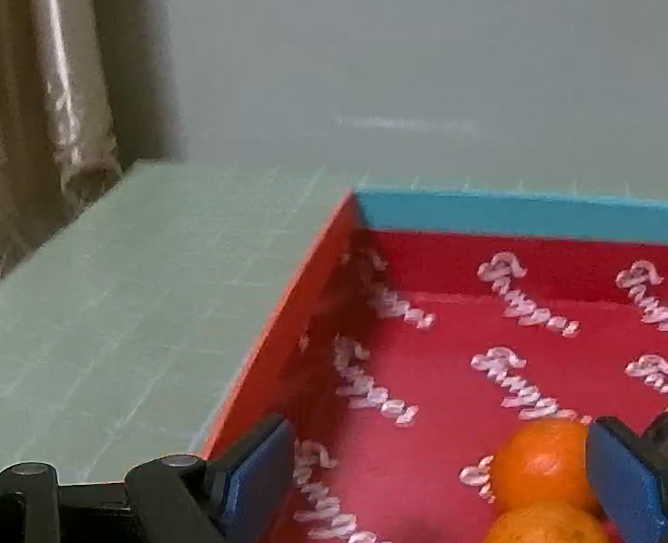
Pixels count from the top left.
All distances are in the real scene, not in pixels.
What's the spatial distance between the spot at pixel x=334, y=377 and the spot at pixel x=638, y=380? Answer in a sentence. The Euclidean distance from the spot at pixel x=334, y=377 to the spot at pixel x=638, y=380 measures 13.0 cm.
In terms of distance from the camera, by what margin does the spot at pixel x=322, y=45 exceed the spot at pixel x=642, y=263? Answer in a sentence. Relative to the spot at pixel x=642, y=263, the spot at pixel x=322, y=45 is further back by 23.3 cm.
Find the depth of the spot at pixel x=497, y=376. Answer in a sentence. The distance between the lens and the spot at pixel x=497, y=376 is 27.8 cm.
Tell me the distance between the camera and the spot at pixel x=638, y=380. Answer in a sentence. The distance from the camera to the spot at pixel x=638, y=380 is 26.4 cm.
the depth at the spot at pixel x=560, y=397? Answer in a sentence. From where the picture was taken, the spot at pixel x=560, y=397 is about 26.1 cm away.
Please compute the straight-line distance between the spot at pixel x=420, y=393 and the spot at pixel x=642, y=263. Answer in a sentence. Between the spot at pixel x=420, y=393 and the spot at pixel x=642, y=263, the distance is 12.7 cm.
